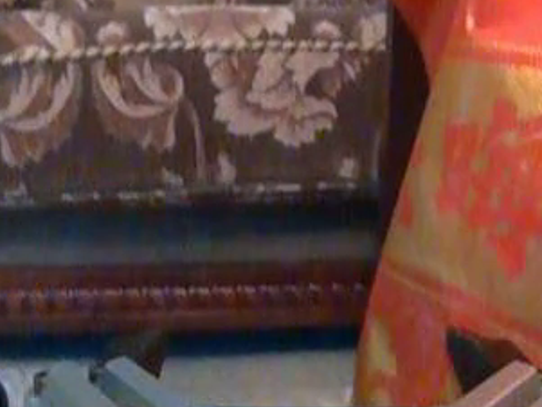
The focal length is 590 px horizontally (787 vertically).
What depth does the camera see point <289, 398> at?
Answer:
about 95.3 centimeters
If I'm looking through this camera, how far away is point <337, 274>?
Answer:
about 101.7 centimeters
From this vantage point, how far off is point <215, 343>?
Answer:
about 108.4 centimeters
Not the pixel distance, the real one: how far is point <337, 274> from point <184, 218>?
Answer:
about 27.1 centimeters
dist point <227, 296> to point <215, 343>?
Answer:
about 11.8 centimeters
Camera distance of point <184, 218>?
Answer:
about 97.8 centimeters
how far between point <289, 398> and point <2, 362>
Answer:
about 49.6 centimeters
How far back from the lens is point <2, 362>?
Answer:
about 101.9 centimeters
